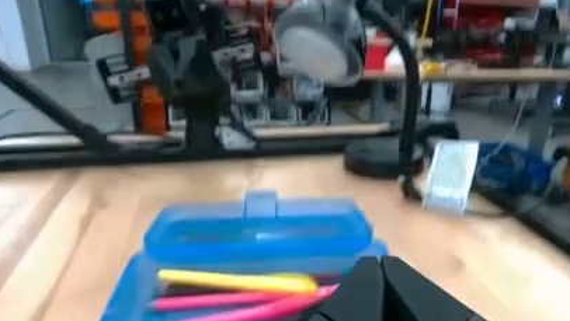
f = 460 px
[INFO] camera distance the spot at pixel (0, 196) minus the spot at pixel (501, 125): -117.9 inches
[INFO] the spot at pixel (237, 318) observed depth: 13.3 inches
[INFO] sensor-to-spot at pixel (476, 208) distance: 21.4 inches
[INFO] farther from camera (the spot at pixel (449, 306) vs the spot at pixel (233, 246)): the spot at pixel (233, 246)
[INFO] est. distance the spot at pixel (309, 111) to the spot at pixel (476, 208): 65.7 inches
